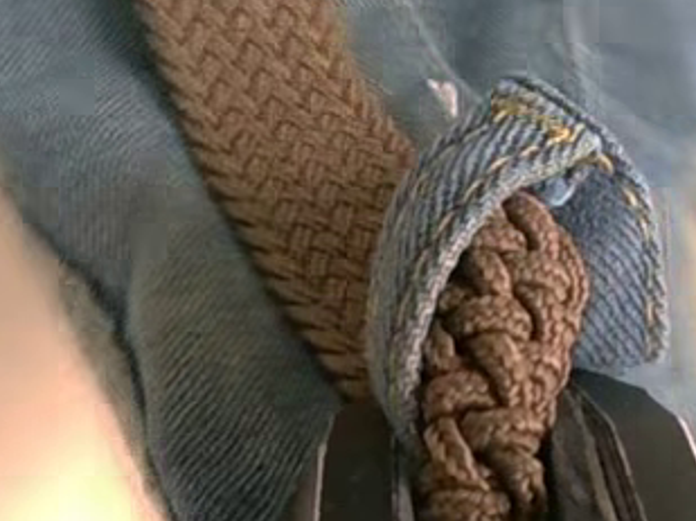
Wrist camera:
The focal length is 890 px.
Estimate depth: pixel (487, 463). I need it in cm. 7.1
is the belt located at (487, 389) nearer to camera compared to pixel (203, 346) Yes
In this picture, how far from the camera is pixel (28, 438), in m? 0.115
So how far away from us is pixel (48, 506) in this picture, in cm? 11.4
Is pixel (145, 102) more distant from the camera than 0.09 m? Yes
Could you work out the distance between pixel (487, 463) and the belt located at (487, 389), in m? 0.006
